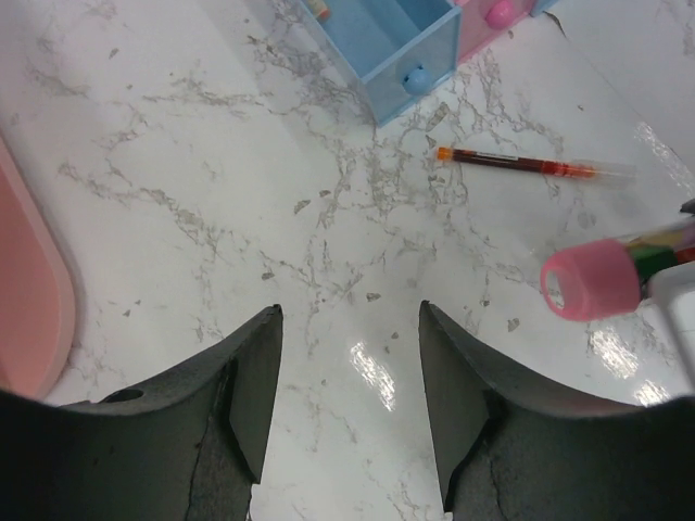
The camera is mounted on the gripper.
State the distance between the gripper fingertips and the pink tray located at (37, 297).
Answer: approximately 0.310 meters
